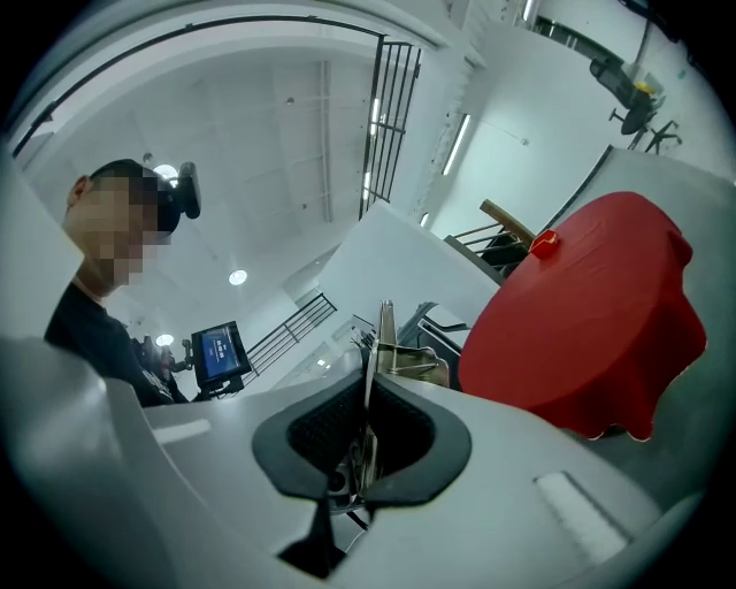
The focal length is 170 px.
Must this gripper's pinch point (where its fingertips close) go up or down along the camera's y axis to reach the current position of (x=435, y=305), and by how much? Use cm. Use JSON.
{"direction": "down", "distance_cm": 8.8}

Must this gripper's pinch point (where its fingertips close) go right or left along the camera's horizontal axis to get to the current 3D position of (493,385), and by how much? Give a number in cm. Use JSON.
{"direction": "right", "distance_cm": 43.9}

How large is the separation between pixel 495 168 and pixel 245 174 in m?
5.822

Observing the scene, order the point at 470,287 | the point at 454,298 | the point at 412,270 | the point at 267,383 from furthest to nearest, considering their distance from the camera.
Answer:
the point at 267,383 > the point at 412,270 > the point at 454,298 > the point at 470,287

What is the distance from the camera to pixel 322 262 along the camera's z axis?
21.402 feet

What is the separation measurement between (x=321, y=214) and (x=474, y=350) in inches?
275.00

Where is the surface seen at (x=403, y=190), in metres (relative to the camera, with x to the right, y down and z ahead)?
(0.656, -1.933, 3.124)

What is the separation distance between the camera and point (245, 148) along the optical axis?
3068mm

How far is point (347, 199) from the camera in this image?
262.44 inches

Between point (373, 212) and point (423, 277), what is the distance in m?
0.879

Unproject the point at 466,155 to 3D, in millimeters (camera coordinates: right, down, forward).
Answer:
(1949, -2684, 2742)

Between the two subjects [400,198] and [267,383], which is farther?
[267,383]

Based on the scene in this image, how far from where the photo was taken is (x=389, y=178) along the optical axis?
133.56 inches

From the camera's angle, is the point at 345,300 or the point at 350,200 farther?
the point at 350,200

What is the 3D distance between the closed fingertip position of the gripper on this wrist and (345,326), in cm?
532.7

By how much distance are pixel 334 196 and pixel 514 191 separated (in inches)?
223.90

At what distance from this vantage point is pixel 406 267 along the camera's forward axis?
191.5 cm

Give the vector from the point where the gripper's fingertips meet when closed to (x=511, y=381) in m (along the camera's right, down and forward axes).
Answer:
(0.448, 0.235, 0.310)

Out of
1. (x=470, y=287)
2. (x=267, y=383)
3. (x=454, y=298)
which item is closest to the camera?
(x=470, y=287)

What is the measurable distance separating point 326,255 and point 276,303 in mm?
2461

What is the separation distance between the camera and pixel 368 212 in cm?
182.2

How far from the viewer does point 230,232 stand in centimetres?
424.7

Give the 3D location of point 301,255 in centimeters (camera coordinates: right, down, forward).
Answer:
(-247.1, -120.8, 608.0)

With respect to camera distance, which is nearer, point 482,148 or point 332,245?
point 482,148

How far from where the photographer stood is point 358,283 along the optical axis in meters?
3.182

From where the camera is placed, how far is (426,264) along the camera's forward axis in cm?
166.6

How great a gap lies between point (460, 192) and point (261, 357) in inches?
269.93
